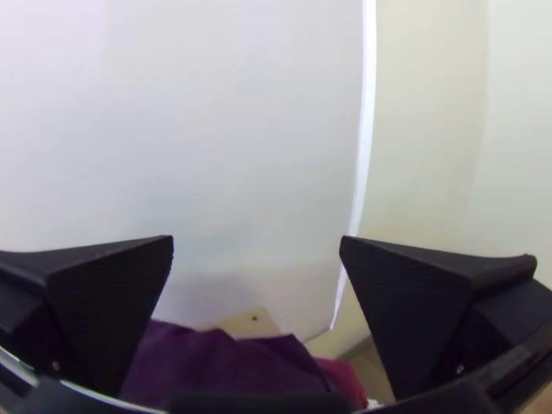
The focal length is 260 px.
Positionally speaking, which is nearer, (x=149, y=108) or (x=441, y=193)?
(x=149, y=108)

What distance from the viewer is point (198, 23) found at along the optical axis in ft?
0.828

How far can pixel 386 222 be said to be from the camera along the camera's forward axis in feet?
1.845

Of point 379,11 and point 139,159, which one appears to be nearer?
point 139,159

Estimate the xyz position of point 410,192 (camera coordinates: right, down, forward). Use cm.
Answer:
(31.6, -2.7, 56.1)

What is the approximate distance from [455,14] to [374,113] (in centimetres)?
39.1

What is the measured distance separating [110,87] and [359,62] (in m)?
0.404

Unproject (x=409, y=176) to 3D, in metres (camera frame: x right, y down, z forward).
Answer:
(0.300, -0.060, 0.533)

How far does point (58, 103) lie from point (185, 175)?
0.644ft

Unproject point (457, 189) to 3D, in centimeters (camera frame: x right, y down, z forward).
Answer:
(56.3, -3.5, 67.6)

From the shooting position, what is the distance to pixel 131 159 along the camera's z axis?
0.288m

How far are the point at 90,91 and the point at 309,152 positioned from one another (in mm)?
339

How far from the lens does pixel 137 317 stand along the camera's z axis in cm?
7.3

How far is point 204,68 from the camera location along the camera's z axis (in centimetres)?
28.5

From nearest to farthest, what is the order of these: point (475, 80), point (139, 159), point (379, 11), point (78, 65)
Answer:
point (78, 65) → point (139, 159) → point (379, 11) → point (475, 80)

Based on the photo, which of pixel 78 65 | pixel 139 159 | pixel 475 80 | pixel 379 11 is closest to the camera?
pixel 78 65

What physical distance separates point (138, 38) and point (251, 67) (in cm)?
15.6

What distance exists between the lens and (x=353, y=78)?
41.1cm

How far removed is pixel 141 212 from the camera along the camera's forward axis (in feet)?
1.063

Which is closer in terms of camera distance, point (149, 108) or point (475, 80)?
point (149, 108)

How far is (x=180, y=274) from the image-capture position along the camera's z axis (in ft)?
1.289

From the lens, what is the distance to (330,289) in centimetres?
63.5

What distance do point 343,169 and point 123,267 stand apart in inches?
18.20
